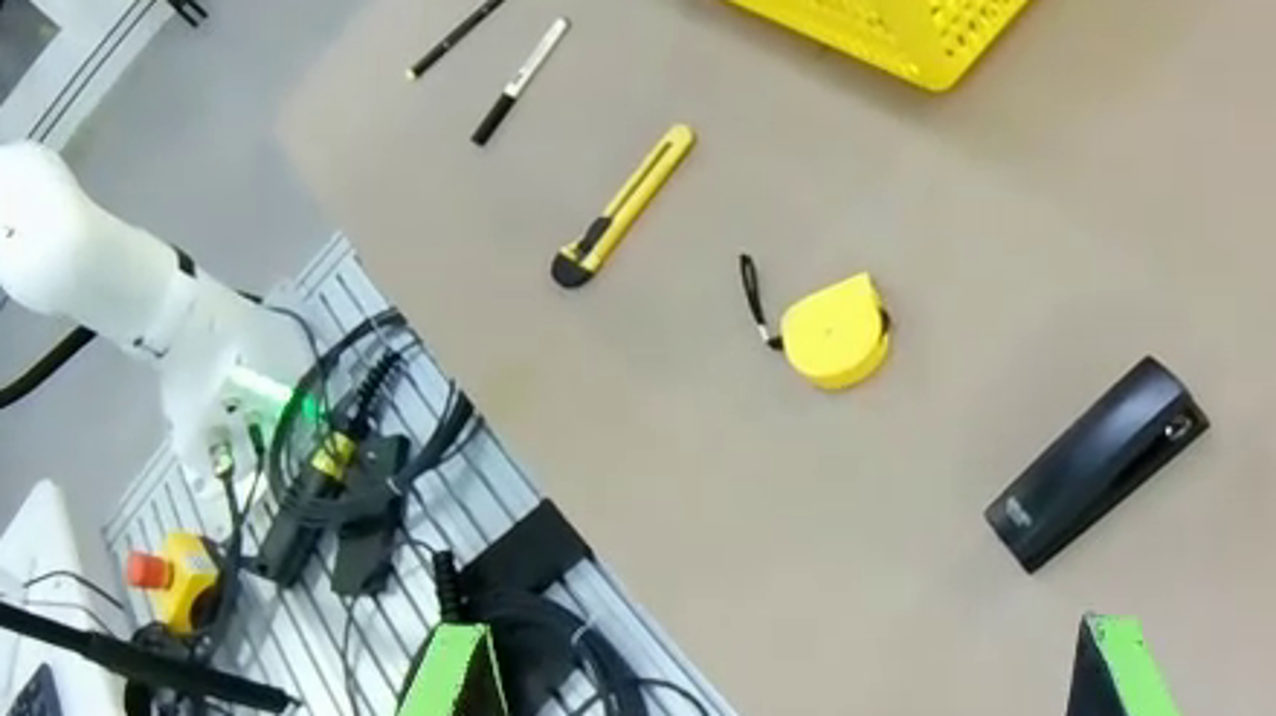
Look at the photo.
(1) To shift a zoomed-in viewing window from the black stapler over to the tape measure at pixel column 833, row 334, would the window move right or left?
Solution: left
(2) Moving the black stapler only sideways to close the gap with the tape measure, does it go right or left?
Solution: left
